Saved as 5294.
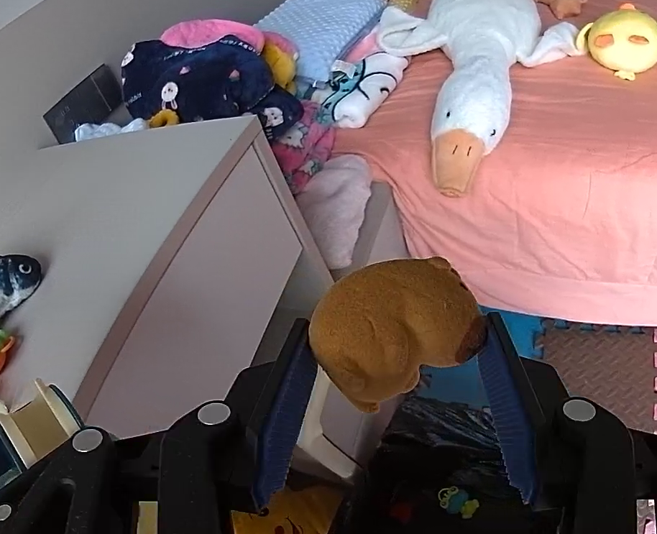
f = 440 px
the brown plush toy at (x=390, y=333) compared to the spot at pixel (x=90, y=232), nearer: The brown plush toy at (x=390, y=333).
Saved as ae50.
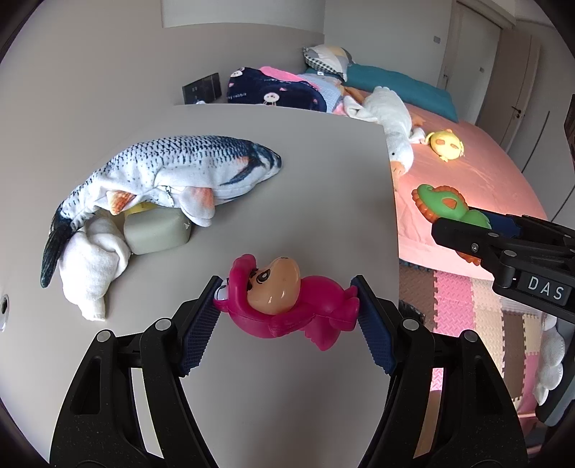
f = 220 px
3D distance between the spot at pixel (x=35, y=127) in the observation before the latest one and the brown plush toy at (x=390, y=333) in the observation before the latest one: 771 mm.
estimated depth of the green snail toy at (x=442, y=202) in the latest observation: 126 mm.
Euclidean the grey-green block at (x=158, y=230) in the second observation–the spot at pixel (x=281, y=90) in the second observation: 550 mm.
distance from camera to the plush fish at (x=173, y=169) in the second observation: 145 mm.
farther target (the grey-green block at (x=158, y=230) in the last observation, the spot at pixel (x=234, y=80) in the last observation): The spot at pixel (x=234, y=80) in the last observation.
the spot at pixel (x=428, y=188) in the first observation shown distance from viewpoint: 739 mm.
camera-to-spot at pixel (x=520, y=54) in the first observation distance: 783 mm.
